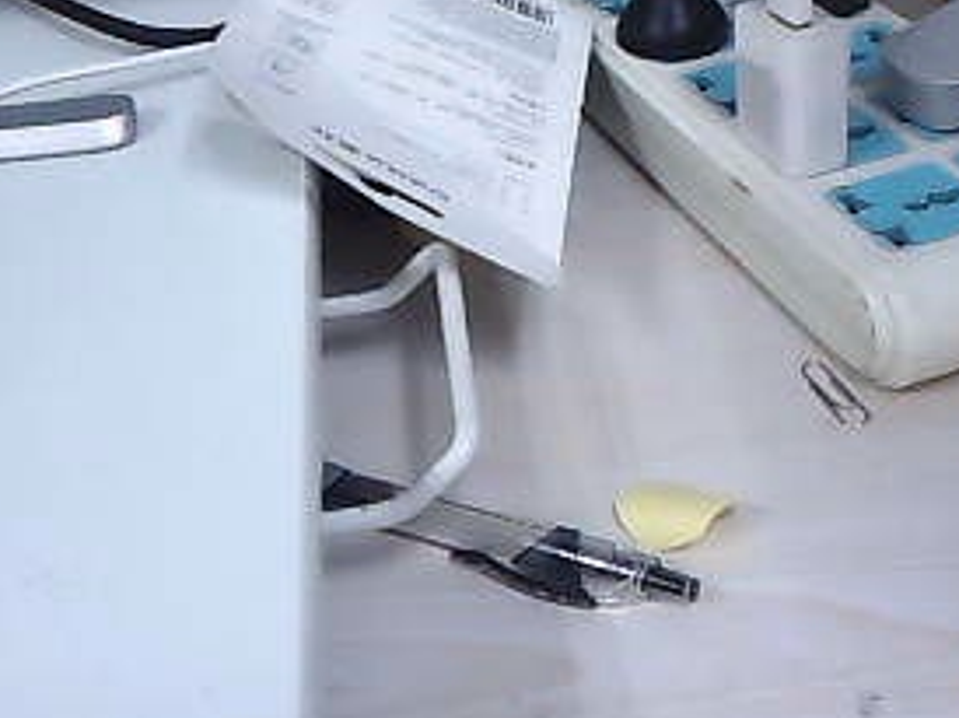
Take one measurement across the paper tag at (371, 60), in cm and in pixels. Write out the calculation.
True size ≈ 10.5 cm
Endpoints: (241, 1), (576, 153)
Size in pixels = sqrt((576 - 241)^2 + (153 - 1)^2) = 368 px
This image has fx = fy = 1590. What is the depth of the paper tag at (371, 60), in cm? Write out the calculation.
Depth = focal length * true size / size in pixels = 1590 * 10.5 / 368 = 45.4 cm
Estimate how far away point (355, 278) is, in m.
0.445
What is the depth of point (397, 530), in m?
0.371
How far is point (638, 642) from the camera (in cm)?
33.7
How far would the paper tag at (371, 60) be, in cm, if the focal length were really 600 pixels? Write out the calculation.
Depth = focal length * true size / size in pixels = 600 * 10.5 / 368 = 17.1 cm
